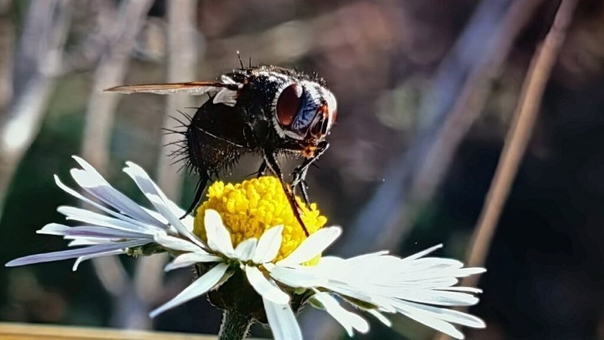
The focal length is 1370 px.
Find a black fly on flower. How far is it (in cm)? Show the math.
Location: (255, 124)
Edge pixels: (108, 90), (329, 127)
Apparent size = sqrt((329 - 108)**2 + (127 - 90)**2) = 224 px
True size ~ 1.3 cm
Depth = focal length * true size / apparent size = 1370 * 1.3 / 224 = 8.0 cm
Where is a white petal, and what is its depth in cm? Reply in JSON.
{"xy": [74, 252], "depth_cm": 6.7}
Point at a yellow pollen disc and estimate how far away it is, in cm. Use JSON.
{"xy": [258, 212], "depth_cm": 7.4}
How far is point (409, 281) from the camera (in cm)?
7.1
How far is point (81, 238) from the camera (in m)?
0.068
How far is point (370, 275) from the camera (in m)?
0.071
